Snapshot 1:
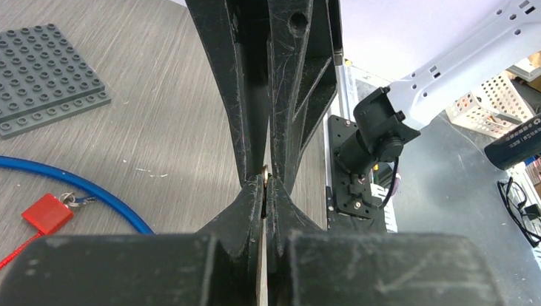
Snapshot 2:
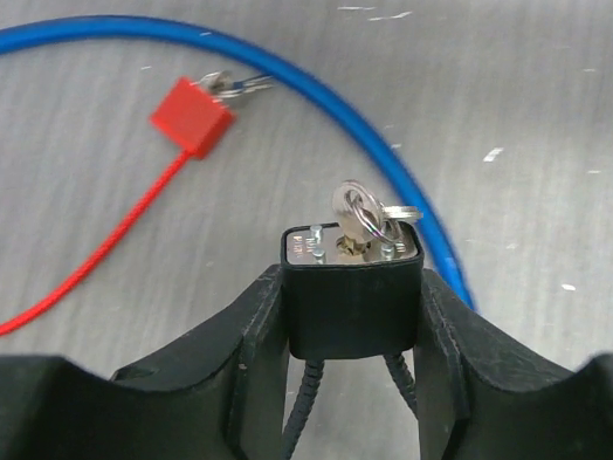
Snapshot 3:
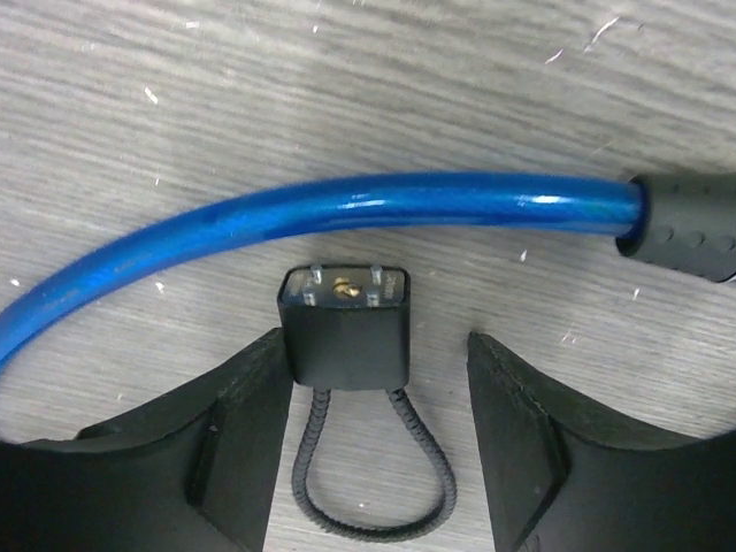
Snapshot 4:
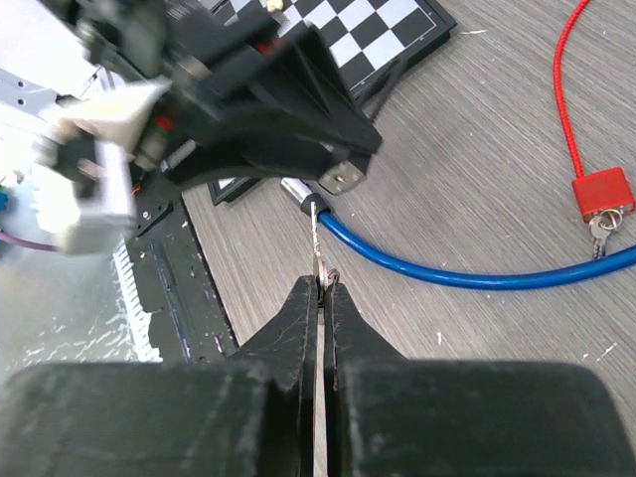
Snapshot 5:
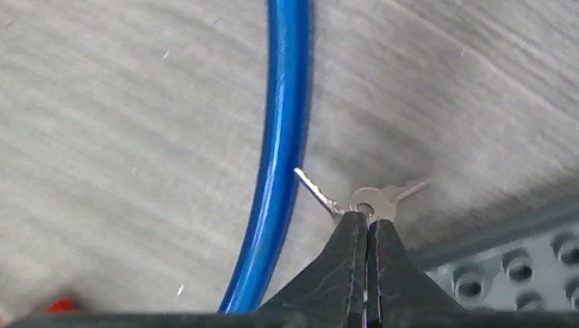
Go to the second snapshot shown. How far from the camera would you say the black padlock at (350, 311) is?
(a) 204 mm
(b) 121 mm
b
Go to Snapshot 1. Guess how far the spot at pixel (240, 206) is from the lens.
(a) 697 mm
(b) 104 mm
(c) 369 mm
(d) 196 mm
b
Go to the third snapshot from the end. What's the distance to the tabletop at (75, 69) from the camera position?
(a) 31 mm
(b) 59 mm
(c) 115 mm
c
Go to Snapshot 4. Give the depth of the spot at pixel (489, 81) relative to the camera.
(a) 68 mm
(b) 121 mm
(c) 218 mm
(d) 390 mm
d
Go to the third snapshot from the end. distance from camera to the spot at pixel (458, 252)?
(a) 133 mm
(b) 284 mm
a
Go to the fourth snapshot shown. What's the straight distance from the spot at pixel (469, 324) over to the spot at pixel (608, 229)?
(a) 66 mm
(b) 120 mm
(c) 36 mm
b
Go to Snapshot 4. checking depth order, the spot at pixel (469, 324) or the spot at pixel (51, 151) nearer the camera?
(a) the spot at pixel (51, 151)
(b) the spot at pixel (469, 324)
a
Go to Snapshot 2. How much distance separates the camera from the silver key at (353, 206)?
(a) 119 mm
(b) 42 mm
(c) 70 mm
a
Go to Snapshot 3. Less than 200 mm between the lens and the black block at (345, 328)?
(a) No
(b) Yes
b
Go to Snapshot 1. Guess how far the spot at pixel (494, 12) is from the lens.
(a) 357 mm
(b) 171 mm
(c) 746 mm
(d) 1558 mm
a
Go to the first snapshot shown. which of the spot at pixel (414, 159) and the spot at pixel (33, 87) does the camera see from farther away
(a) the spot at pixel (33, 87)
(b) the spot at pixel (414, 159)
b
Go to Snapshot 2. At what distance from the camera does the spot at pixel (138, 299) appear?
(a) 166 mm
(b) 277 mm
b
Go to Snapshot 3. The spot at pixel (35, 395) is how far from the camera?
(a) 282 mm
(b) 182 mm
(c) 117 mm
b
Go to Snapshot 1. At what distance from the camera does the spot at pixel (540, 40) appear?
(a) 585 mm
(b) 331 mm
b
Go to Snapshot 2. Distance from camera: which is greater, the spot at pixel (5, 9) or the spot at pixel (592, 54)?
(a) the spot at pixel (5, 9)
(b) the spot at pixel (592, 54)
a
